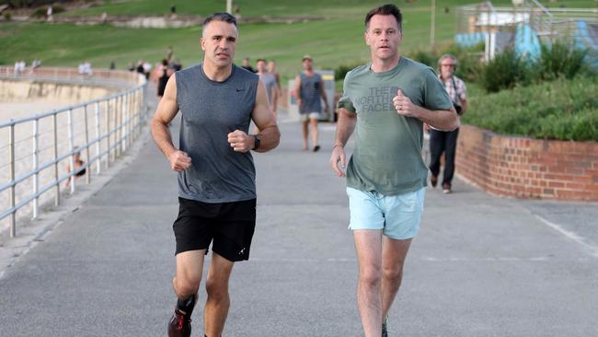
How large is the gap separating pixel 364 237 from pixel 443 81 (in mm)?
8354

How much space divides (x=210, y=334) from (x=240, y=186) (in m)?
0.86

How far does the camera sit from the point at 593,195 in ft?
44.6

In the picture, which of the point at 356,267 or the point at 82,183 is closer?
the point at 356,267

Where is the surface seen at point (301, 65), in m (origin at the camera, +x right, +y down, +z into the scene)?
(0.15, -6.74, 78.00)

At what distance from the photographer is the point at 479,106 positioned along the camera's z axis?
1816 centimetres

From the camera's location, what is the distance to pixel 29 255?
10109mm

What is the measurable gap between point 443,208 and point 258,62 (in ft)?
38.2

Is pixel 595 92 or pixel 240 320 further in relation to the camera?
pixel 595 92

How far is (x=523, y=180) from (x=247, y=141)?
8.27m

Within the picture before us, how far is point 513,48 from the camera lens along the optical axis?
24.0 meters

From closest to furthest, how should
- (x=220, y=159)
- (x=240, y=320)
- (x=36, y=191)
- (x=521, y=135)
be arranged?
(x=220, y=159) → (x=240, y=320) → (x=36, y=191) → (x=521, y=135)

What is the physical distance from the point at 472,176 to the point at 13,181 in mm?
6756

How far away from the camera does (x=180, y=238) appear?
21.5 ft

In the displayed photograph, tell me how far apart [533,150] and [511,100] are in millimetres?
3779

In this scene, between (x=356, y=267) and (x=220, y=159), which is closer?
(x=220, y=159)

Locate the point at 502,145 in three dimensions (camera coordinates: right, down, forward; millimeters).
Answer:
(2463, -272, 14344)

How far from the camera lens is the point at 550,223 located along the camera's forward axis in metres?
12.1

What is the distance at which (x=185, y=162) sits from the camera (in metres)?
6.23

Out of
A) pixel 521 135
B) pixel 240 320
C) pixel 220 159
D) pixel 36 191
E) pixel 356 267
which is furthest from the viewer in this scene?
pixel 521 135

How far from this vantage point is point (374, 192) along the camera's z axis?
6770 millimetres

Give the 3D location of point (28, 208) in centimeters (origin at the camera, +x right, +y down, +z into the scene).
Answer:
(-414, 61, 1819)

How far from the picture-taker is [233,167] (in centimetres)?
647
